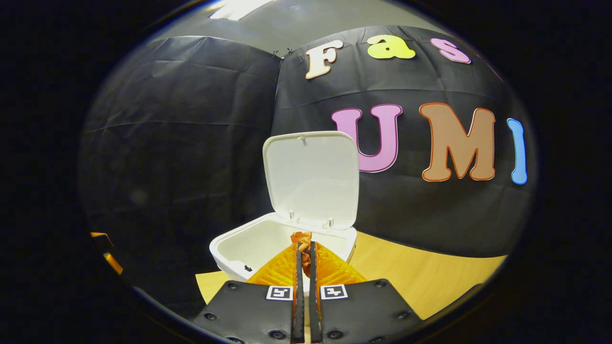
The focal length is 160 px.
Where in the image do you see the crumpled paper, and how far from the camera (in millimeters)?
[301, 237], 144 millimeters

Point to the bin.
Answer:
(267, 243)

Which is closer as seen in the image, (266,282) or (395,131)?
(266,282)

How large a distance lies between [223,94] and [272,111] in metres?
0.397

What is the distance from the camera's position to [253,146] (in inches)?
38.40

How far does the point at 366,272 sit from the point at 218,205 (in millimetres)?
995

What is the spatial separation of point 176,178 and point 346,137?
102.9cm

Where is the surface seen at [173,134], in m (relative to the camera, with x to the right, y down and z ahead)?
(-0.819, -0.382, 0.701)

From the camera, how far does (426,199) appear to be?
429mm

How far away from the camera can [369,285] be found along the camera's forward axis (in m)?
0.061

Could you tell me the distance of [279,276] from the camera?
84 millimetres

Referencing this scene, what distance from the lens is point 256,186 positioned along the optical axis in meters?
1.033

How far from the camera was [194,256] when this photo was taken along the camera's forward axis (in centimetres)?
84.7

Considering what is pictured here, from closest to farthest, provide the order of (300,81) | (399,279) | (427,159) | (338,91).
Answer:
(399,279)
(427,159)
(338,91)
(300,81)

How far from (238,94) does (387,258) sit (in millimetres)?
1246

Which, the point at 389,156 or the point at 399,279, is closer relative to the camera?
the point at 399,279

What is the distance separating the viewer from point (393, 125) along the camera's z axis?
1.551 feet

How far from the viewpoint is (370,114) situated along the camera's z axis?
21.18 inches

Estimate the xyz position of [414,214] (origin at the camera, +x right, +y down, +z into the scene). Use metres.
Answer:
(0.425, 0.118, 0.472)

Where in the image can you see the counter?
[420, 281]
